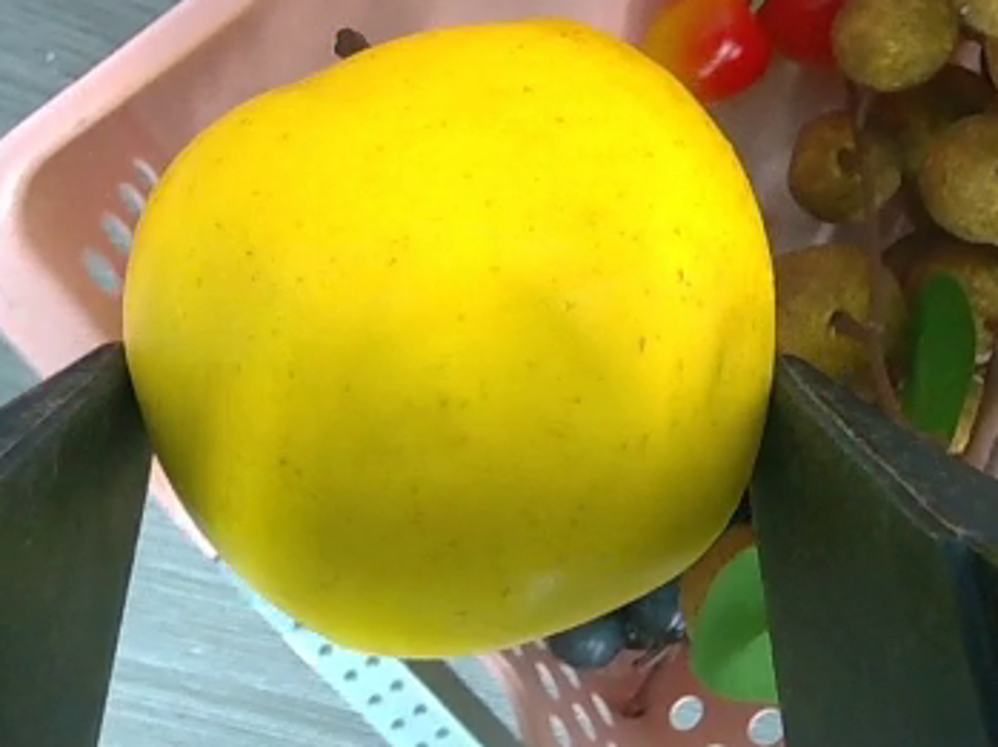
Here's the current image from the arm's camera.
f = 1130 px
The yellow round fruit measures 2.8 in across.
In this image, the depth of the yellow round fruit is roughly 4.2 in.
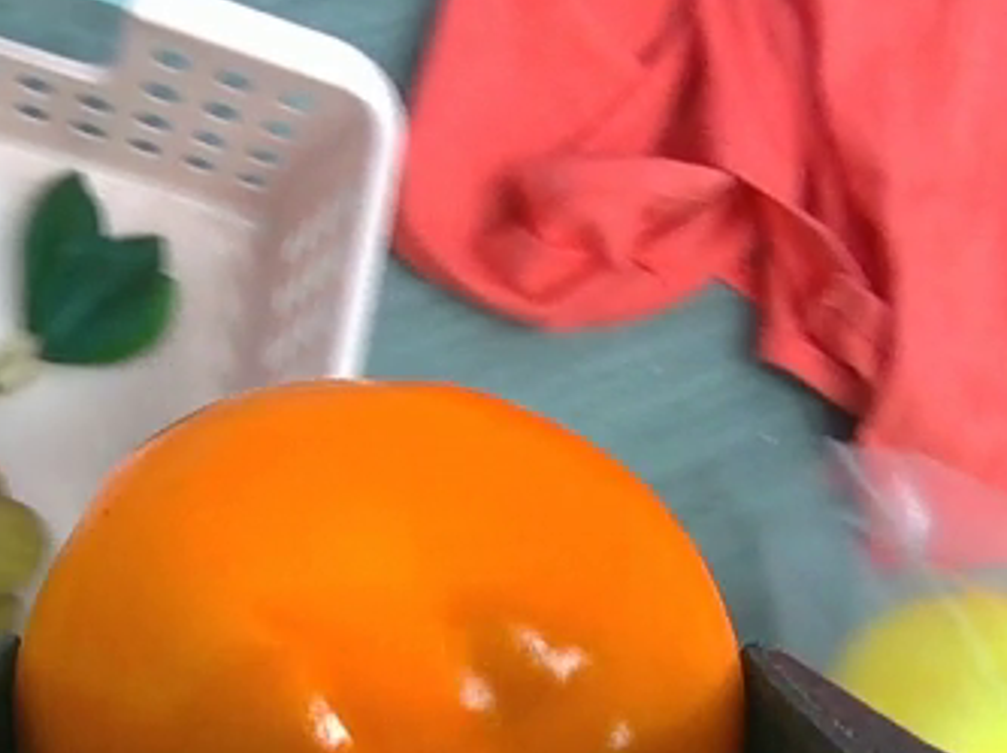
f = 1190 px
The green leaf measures 1.5 in across.
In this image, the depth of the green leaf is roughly 12.5 in.
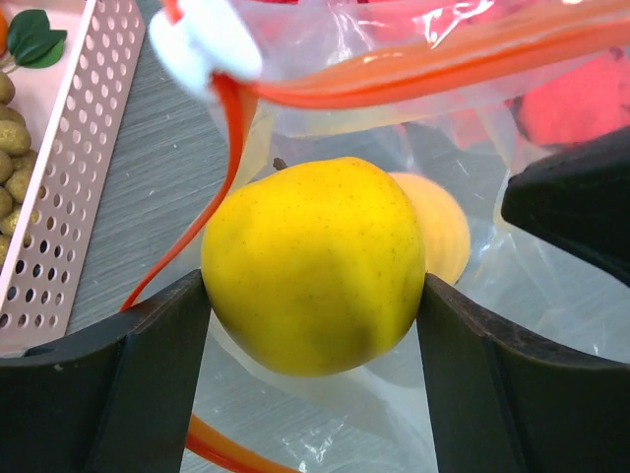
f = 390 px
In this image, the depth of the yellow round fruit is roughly 4.3 in.
